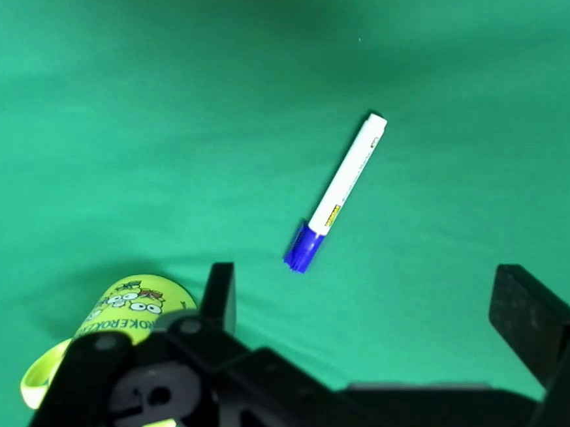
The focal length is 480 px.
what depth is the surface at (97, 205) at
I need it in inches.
14.2 in
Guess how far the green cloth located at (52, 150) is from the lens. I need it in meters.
0.347 m
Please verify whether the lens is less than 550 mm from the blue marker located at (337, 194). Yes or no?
yes
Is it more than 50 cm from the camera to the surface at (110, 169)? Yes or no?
no
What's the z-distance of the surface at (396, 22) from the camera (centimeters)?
33.4 cm
